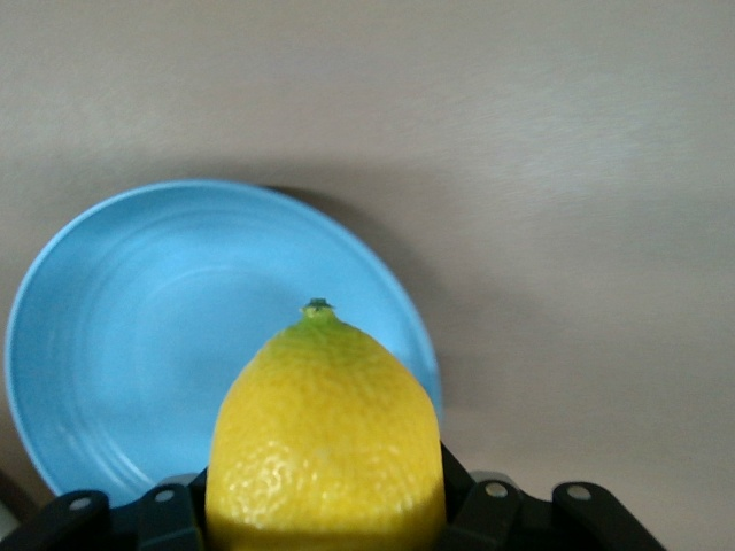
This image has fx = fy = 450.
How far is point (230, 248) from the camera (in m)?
0.197
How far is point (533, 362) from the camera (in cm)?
20.9
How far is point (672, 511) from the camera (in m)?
0.220
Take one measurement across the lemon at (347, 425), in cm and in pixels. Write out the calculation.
True size ≈ 5.4 cm
Edge pixels: (216, 425), (436, 425)
Size in the image = 436 - 216 = 220 px
